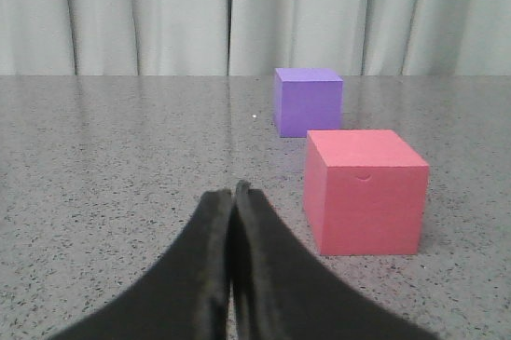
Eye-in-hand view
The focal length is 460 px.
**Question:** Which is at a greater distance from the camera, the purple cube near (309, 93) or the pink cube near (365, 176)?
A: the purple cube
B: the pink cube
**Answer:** A: the purple cube

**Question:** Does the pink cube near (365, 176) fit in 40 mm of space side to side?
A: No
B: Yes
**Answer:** A: No

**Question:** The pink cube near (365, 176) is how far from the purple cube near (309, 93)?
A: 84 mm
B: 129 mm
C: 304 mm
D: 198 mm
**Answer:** D: 198 mm

